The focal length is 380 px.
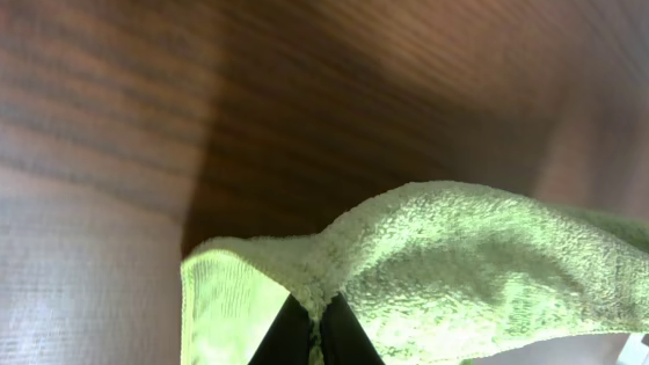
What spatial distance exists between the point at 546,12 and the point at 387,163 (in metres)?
0.166

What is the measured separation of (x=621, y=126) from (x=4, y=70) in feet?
1.688

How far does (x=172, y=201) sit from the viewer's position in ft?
0.541

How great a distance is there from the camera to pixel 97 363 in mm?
171

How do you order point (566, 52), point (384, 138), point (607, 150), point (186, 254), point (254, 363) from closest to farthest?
point (254, 363) → point (186, 254) → point (384, 138) → point (566, 52) → point (607, 150)

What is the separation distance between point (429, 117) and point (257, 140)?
0.385 feet

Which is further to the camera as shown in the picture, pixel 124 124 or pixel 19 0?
pixel 124 124

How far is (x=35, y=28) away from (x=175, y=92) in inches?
1.93

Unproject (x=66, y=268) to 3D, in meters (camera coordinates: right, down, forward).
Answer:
(-0.106, 0.035, 0.150)

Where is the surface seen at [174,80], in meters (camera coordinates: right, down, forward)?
(-0.061, -0.041, 0.148)

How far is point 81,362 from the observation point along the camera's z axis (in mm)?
167

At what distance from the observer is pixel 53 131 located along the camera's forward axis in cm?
13.1

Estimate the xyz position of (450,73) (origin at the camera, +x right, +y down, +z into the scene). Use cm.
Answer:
(7.8, -6.8, 23.6)

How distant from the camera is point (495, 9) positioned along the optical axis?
23.9 centimetres

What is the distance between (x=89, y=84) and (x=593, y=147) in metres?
0.443

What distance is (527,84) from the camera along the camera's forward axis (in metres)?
0.286

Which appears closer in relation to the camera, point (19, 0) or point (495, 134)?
point (19, 0)

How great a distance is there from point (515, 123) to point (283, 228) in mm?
205

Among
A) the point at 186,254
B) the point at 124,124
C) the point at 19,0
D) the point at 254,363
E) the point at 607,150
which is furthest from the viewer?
the point at 607,150

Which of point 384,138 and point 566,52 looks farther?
point 566,52

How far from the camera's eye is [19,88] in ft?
0.399

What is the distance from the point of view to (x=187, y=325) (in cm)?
18.6

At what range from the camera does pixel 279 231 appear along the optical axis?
0.204 metres
